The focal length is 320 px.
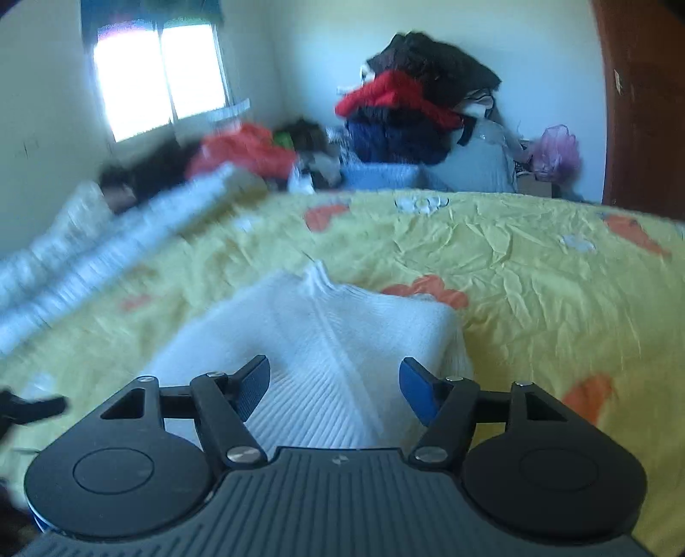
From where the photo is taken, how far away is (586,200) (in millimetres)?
1571

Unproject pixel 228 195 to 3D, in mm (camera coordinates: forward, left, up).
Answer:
(696, 260, 213)

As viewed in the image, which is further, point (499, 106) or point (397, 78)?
point (499, 106)

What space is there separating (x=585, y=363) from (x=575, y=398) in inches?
1.58

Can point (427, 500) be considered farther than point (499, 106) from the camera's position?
No

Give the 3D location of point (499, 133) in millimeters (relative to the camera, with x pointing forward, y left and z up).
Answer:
(1417, -862, 826)

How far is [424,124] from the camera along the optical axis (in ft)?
4.631

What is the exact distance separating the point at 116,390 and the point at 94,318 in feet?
0.740

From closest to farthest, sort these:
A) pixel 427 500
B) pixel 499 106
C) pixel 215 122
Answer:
pixel 427 500, pixel 499 106, pixel 215 122

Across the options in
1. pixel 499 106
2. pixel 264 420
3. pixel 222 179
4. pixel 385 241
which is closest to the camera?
pixel 264 420

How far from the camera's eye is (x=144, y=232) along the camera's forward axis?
575 mm

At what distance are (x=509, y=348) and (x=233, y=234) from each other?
0.495 m

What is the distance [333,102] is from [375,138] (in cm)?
117.6

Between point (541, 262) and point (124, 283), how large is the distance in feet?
2.230

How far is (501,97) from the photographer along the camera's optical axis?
1.589m

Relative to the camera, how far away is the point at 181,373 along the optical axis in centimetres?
20.9

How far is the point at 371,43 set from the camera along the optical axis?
1.830m

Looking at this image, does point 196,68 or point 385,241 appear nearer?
point 385,241

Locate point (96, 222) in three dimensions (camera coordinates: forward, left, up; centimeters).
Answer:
(66.6, 66.3, 17.4)

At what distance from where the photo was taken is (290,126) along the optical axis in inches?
97.48

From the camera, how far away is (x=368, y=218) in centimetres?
53.1

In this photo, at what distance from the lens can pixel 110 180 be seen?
0.862 m

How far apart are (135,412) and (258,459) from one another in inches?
1.63
